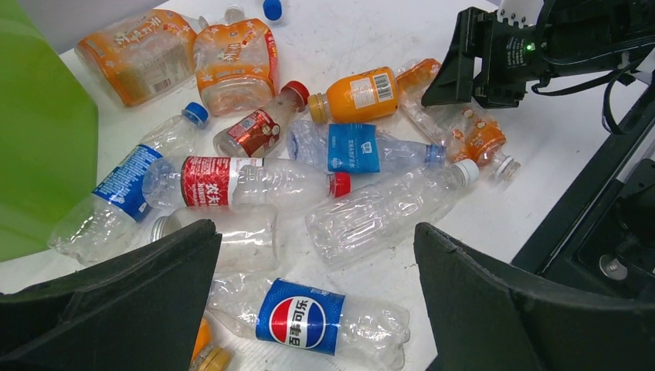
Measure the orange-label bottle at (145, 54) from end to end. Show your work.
Physical size ≈ 13.9 cm
Edges: (102, 75), (194, 31)
Size in the image = √((194 - 102)² + (75 - 31)²) = 102 px
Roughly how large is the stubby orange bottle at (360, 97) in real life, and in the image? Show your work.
Physical size ≈ 11.7 cm
Edges: (310, 112), (397, 87)
Size in the image = √((397 - 310)² + (112 - 87)²) = 91 px
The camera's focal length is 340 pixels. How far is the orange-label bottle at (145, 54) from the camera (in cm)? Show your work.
Distance = focal length · physical size / size in the image = 340 · 13.9 / 102 = 46.3 cm
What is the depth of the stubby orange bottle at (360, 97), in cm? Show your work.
Distance = focal length · physical size / size in the image = 340 · 11.7 / 91 = 43.7 cm
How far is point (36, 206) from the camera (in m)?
0.33
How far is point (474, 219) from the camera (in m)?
0.41
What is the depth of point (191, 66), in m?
0.50
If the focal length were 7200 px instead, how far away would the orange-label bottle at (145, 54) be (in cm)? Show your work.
Distance = focal length · physical size / size in the image = 7200 · 13.9 / 102 = 981.2 cm
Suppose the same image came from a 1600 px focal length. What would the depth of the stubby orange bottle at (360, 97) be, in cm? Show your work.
Distance = focal length · physical size / size in the image = 1600 · 11.7 / 91 = 205.7 cm
